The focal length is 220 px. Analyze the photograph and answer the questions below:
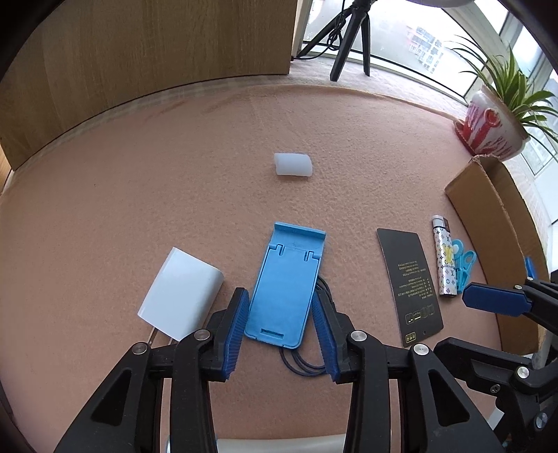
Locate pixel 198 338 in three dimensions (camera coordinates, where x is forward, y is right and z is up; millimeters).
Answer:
(75, -33, -41)

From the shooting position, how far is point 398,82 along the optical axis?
371 mm

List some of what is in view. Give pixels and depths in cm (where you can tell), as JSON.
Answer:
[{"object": "blue phone stand", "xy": [288, 282], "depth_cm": 13.2}, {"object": "tripod", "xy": [352, 35]}, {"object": "white block", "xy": [181, 294], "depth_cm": 10.3}, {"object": "potted plant", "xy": [495, 118]}, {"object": "translucent white cap", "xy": [293, 164], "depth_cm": 16.7}]

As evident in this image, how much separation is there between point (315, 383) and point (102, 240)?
0.188 metres

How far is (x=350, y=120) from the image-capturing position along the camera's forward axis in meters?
0.228

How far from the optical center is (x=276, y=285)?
13.1 centimetres

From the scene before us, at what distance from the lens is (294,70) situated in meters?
0.284

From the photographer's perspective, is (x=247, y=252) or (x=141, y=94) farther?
(x=141, y=94)

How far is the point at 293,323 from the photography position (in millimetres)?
122

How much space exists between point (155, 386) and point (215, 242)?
101 millimetres

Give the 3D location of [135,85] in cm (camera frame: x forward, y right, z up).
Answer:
(19.2, -20.3, 21.4)

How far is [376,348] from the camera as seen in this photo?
0.223 ft

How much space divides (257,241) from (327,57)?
0.470 meters

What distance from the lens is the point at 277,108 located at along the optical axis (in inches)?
8.47

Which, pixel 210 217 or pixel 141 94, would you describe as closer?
pixel 210 217

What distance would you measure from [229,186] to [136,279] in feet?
0.326

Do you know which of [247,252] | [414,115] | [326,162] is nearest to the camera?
[247,252]

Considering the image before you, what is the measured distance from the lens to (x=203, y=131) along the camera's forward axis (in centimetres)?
18.5
